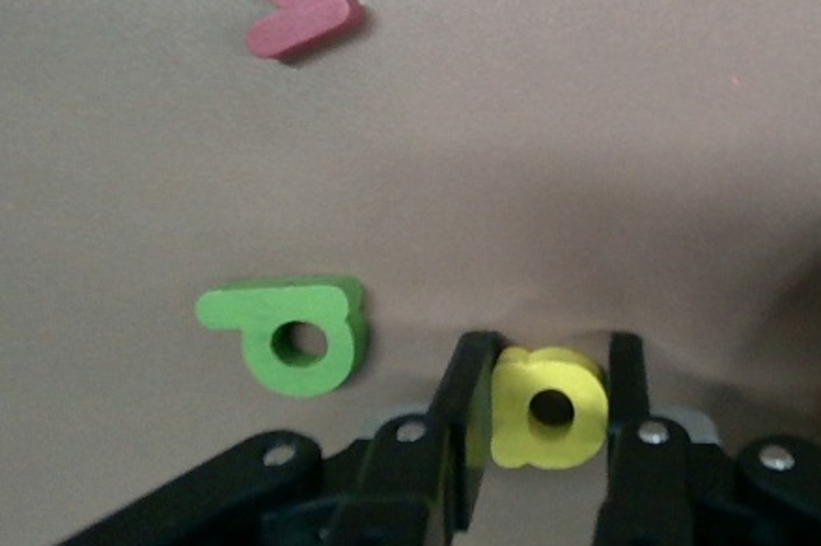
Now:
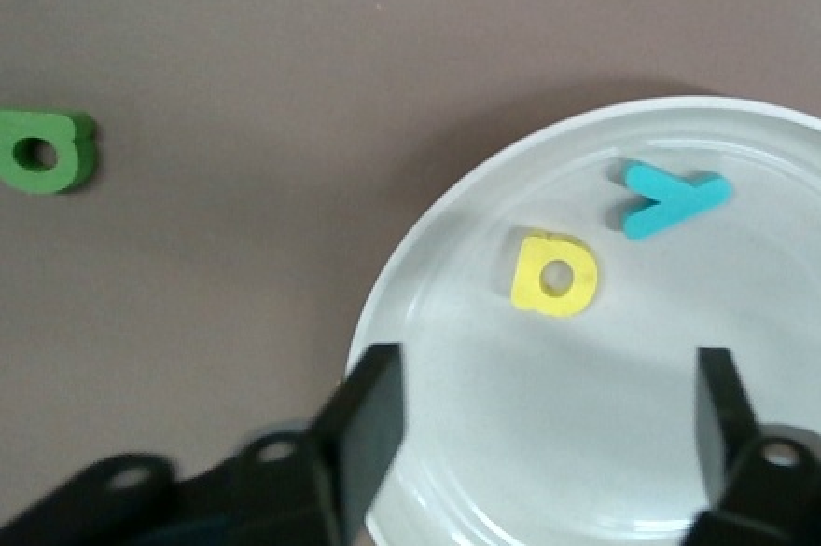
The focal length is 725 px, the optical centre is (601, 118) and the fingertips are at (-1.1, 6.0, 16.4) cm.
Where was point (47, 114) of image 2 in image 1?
[311, 287]
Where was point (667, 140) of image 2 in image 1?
out of view
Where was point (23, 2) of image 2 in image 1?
[268, 138]
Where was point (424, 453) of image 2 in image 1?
out of view
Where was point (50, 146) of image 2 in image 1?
[317, 329]
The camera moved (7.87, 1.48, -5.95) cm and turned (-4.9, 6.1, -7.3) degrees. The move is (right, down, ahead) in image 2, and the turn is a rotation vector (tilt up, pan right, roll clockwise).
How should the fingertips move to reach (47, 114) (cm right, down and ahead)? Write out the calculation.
In image 1: (311, 287)
Lens distortion: small
Without the rotation = (311, 287) rotated by (4.9, -6.1, 7.3) degrees = (206, 185)
Disparity in x = 206 - 47 = 159 px
Pixels from centre = 206 - 601 = -395 px
Depth = (focal length · move right - pixels from centre · move ahead) / disparity = (725 · 7.87 - (-395) · (-5.95)) / 159 = (5705.75 - 2350.25) / 159 = 3355.5 / 159 = 21.1 cm
Right of the camera ≈ -16.4 cm
Down from the camera ≈ -0.1 cm
Offset = (right, down, depth) - fingertips = (-16.4, -0.1, 21.1) - (-1.1, 6.0, 16.4) = (-15.3, -6.1, 4.7) cm
If I closed now, would that point be between the fingertips? no
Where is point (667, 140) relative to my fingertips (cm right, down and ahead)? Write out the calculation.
In image 1: out of view, so can't triangulate
Depth by eye ≈ 21.7 cm
Right of the camera = (x - centre x) · depth / focal length = (667 - 601) · 21.7 / 725 = 2.0 cm
Down from the camera = (y - centre y) · depth / focal length = (140 - 118) · 21.7 / 725 = 0.7 cm
Offset = (right, down, depth) - fingertips = (2.0, 0.7, 21.7) - (-1.1, 6.0, 16.4) = (3.1, -5.3, 5.3) cm
If I closed now, would that point be between the fingertips? no
